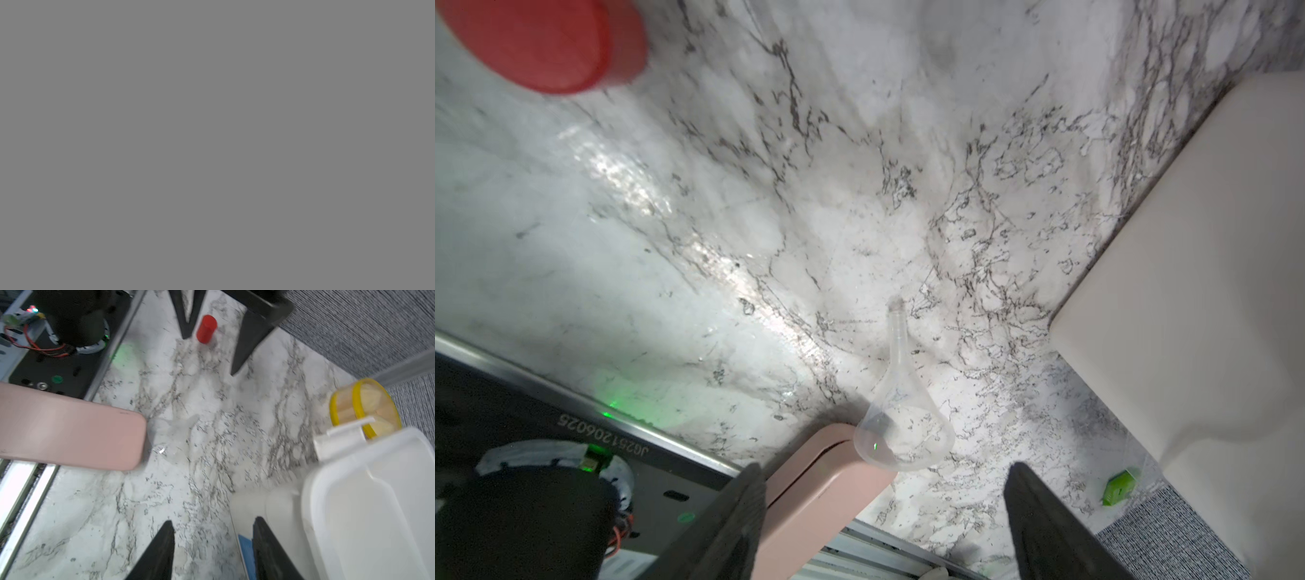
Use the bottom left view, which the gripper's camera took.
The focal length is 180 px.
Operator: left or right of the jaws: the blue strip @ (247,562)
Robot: Right
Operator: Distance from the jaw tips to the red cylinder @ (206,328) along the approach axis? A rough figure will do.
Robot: Around 29 cm
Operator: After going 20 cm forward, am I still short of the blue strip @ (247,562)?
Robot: No
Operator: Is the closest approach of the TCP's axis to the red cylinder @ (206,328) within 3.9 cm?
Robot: No
